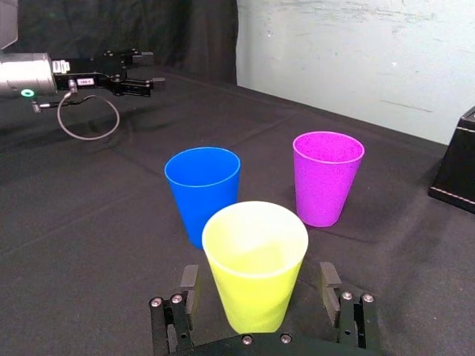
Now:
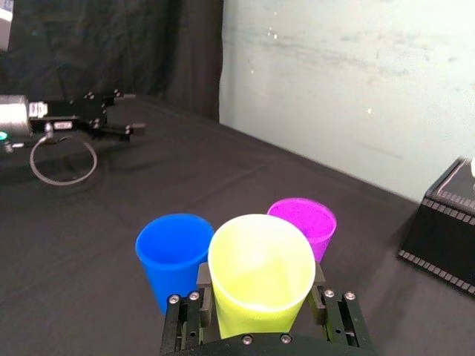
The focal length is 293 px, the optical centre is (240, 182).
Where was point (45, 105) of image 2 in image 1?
[67, 63]
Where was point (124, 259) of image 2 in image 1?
[152, 202]
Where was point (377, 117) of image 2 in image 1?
[403, 70]
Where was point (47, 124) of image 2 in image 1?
[71, 80]
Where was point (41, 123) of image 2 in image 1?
[65, 79]
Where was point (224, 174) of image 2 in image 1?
[245, 129]
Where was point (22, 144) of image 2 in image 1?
[48, 105]
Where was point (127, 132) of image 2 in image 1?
[147, 85]
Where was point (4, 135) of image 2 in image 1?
[31, 93]
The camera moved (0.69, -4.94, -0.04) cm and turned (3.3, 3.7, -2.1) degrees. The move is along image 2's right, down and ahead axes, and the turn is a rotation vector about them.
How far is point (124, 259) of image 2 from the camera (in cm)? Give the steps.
Match in image 1: (152, 202)
Lens distortion: small
With the camera's turn undone = (152, 202) rotated by (-3.3, -3.7, 2.1) degrees = (129, 216)
Parallax in y = 216 - 259 = -43 px
Pixels from centre = 216 - 182 = 34 px
Depth = (focal length × move down - pixels from centre × move ahead) / parallax = (293 × (-4.94) - 34 × (-0.04)) / (-43) = (-1447.42 - (-1.36)) / (-43) = -1446.06 / (-43) = 33.6 cm
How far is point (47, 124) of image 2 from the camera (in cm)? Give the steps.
Match in image 1: (71, 80)
Lens distortion: small
With the camera's turn undone = (71, 80) rotated by (-3.3, -3.7, 2.1) degrees = (52, 88)
Parallax in y = 88 - 124 = -36 px
Pixels from centre = 88 - 182 = -94 px
Depth = (focal length × move down - pixels from centre × move ahead) / parallax = (293 × (-4.94) - (-94) × (-0.04)) / (-36) = (-1447.42 - 3.76) / (-36) = -1451.18 / (-36) = 40.3 cm
